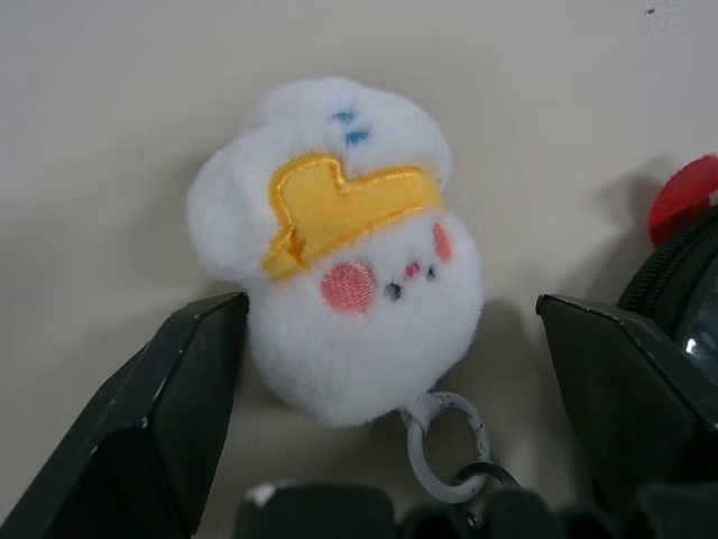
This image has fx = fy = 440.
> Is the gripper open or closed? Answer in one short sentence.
The gripper is open.
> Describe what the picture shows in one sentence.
A white plush charm with a yellow patch and pink cheeks lies on a pale surface between the dark jaws of a gripper, with a ring attached to it and a black and red object partly visible at the right.
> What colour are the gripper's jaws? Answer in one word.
Black
> What is the depth value of pixel (164,378)?
2.5 inches
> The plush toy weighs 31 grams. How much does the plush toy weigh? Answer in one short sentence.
The plush toy weighs 31 grams.
